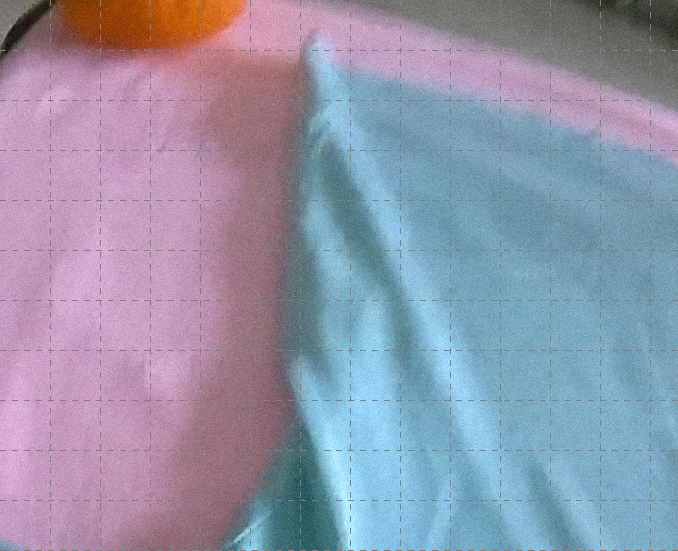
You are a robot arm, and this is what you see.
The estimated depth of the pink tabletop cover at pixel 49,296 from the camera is twenty-two centimetres.
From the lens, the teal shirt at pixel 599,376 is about twenty-four centimetres away.
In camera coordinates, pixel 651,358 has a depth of twenty-five centimetres.
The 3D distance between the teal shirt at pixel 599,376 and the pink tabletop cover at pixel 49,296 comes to eighteen centimetres.
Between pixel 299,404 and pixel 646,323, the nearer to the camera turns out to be pixel 299,404.
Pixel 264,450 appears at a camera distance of nineteen centimetres.
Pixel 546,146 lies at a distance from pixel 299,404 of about twenty-two centimetres.
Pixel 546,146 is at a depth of thirty-five centimetres.
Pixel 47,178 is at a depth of twenty-six centimetres.
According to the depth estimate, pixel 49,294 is twenty-two centimetres from the camera.
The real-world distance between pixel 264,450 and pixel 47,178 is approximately fourteen centimetres.
